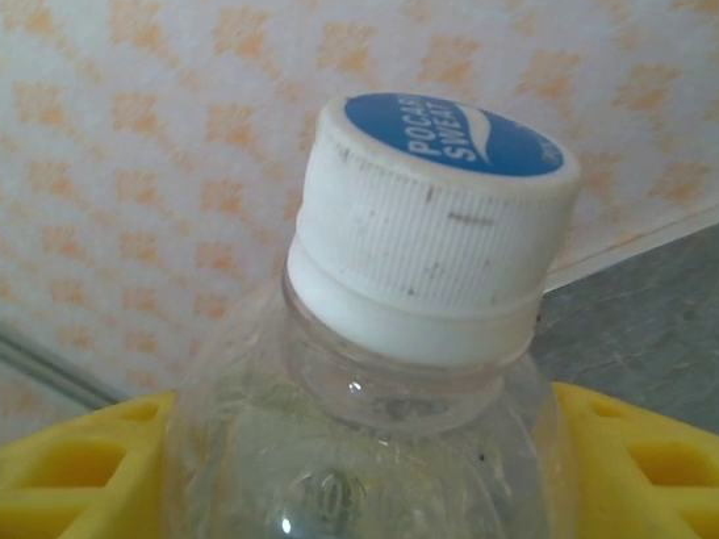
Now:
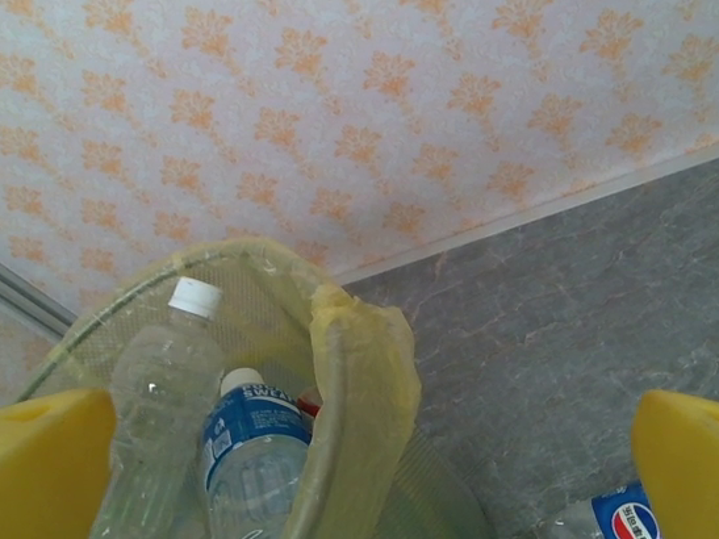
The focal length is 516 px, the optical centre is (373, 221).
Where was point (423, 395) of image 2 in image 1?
hidden
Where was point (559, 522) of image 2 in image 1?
out of view
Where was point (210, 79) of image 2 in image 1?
[237, 167]
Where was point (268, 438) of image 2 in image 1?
out of view
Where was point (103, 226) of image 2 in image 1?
[143, 310]
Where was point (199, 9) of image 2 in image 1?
[220, 104]
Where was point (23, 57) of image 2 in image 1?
[57, 163]
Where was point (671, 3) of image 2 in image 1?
[707, 50]
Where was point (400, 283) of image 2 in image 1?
hidden
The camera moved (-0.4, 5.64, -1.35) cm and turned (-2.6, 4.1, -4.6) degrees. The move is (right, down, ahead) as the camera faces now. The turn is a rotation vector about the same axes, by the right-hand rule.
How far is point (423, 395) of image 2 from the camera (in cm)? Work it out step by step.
Same point in image 1: hidden, so can't triangulate
Estimated depth ≈ 51.7 cm
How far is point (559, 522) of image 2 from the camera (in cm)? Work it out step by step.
Same point in image 1: out of view, so can't triangulate
Estimated depth ≈ 34.5 cm
